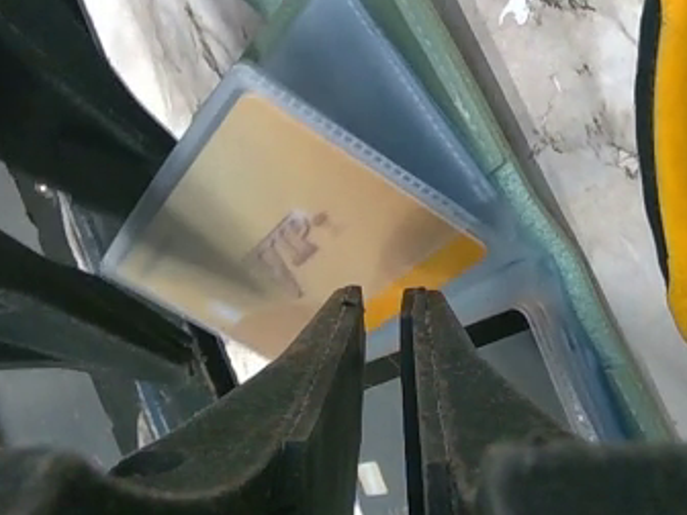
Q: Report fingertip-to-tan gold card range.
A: 1.0 inches
